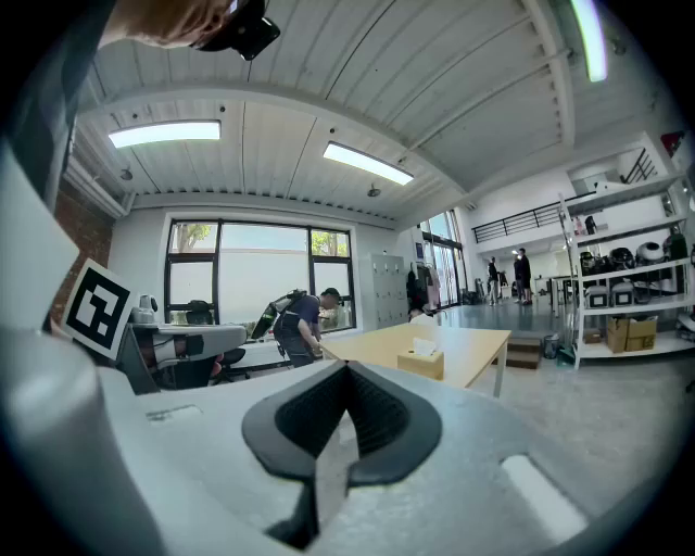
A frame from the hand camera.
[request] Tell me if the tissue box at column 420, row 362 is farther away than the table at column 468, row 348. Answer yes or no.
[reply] No.
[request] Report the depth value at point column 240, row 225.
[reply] About 245.1 cm.
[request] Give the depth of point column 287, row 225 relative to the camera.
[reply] About 283.9 cm.
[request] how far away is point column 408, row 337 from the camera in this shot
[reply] About 116.1 cm.
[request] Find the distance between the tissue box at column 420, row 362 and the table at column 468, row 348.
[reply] About 44.8 cm.
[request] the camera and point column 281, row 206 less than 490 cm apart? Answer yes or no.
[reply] Yes.
